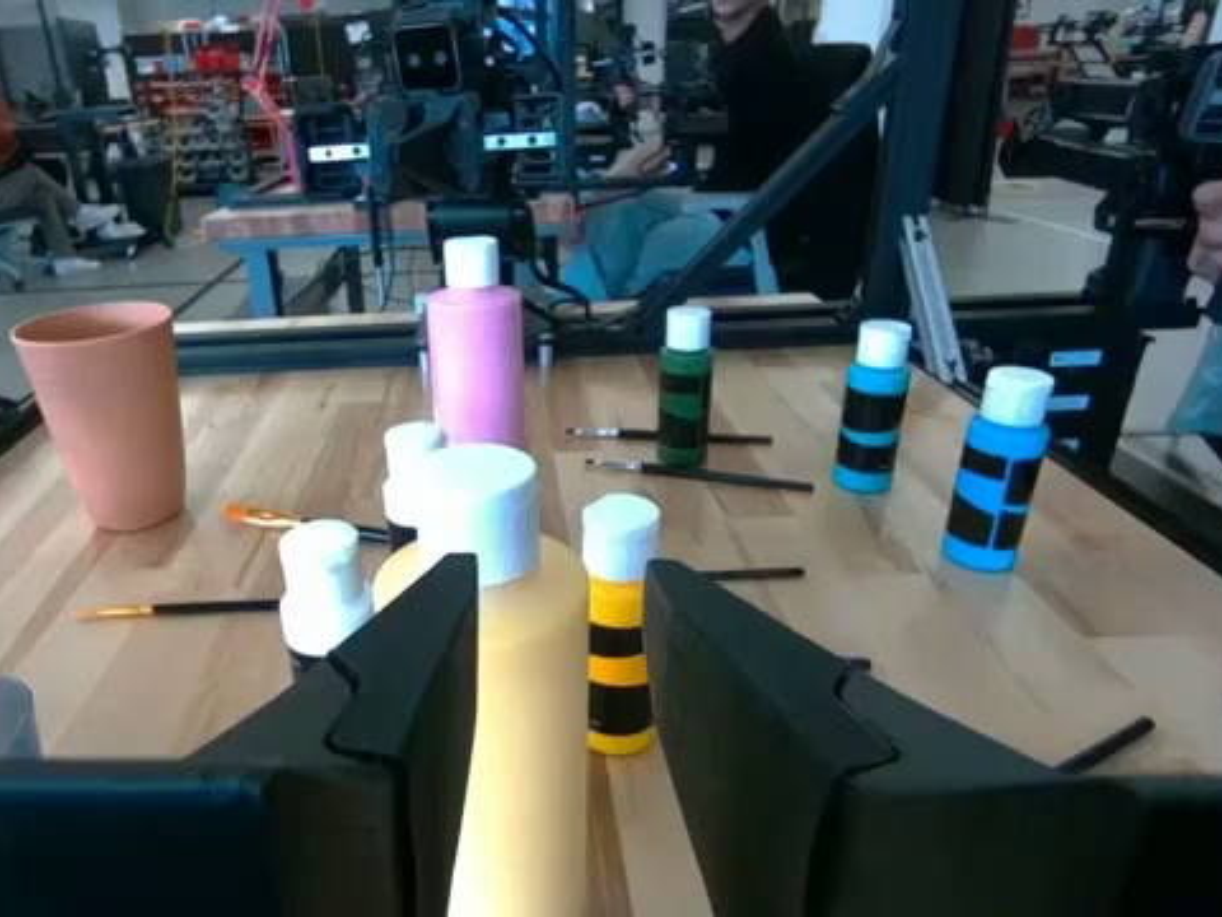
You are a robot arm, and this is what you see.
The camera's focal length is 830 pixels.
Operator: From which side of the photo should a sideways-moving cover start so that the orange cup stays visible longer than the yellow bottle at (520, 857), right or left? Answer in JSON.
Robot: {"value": "right"}
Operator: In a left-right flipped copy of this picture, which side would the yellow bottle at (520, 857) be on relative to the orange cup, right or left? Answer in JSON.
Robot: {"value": "left"}
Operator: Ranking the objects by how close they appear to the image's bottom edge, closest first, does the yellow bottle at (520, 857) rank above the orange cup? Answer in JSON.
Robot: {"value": "yes"}
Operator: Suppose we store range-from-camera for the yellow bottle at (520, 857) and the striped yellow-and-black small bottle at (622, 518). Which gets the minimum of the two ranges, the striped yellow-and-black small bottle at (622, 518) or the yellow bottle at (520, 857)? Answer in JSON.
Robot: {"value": "the yellow bottle"}
